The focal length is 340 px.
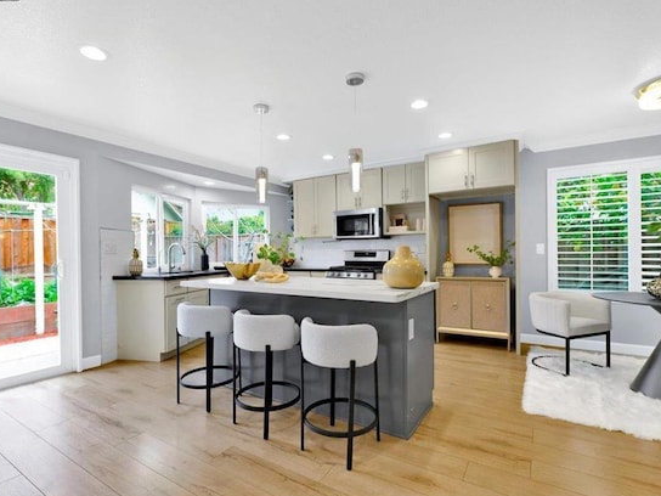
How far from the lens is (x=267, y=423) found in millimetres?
2191

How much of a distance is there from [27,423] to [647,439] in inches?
160

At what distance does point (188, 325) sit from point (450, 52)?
8.54 feet

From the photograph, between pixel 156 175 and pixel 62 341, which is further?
pixel 156 175

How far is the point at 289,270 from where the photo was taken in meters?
5.59

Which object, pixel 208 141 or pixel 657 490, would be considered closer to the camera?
pixel 657 490

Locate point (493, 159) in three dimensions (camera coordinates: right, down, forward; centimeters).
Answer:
(185, -100, 390)

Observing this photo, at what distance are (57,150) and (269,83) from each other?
91.4 inches

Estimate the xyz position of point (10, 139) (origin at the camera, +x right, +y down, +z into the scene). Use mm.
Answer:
(-2802, -952, 3032)

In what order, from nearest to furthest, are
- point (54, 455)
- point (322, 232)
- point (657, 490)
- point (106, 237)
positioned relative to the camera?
point (657, 490)
point (54, 455)
point (106, 237)
point (322, 232)

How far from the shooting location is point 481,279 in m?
4.12

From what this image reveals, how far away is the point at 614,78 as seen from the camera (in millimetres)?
2547

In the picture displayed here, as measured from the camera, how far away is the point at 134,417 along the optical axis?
8.10 feet

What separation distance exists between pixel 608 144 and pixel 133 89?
4.77m

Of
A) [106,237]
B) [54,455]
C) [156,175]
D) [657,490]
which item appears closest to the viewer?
[657,490]

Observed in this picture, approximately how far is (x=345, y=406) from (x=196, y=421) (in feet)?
3.44

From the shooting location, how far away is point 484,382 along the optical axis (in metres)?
3.06

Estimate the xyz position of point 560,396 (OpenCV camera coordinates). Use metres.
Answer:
(1.80, 1.16, 2.68)

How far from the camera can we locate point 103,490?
5.68ft

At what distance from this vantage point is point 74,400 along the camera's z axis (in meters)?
2.77

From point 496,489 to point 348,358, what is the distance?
95 centimetres

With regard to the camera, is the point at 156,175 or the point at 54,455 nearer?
the point at 54,455

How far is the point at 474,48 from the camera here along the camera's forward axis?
214 centimetres
